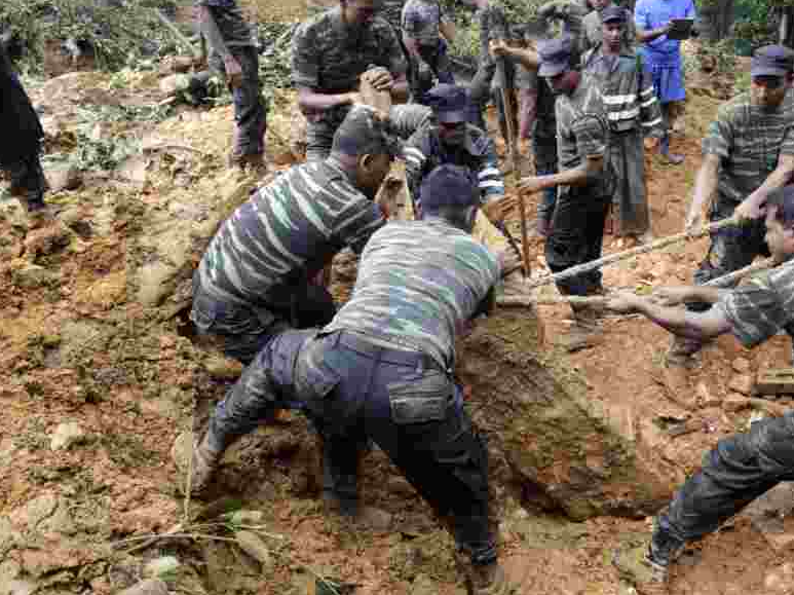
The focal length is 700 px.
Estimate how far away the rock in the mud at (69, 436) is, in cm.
285.9
